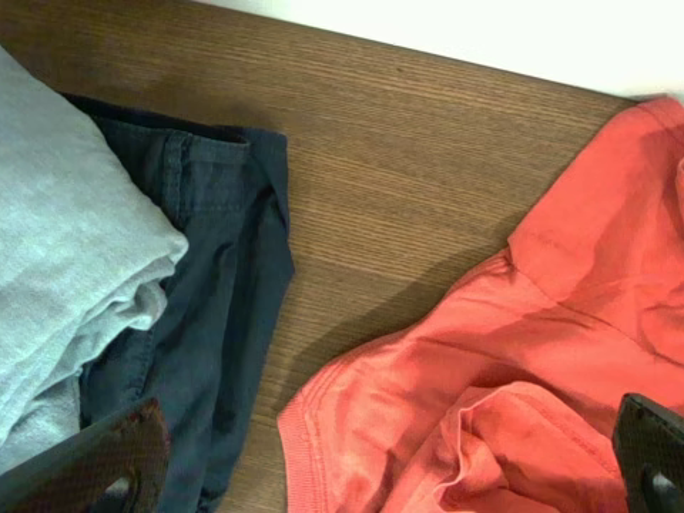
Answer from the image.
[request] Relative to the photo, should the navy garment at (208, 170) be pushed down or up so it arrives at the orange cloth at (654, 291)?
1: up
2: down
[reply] 2
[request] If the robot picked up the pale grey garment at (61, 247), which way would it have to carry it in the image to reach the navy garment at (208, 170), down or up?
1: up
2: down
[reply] 1
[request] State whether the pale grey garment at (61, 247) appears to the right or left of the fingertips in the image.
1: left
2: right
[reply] 1
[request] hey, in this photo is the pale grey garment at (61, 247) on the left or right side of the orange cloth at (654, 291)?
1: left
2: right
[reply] 1
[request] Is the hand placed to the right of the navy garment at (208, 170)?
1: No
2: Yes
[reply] 2
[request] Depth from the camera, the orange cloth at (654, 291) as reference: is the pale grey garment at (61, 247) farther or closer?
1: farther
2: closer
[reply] 2
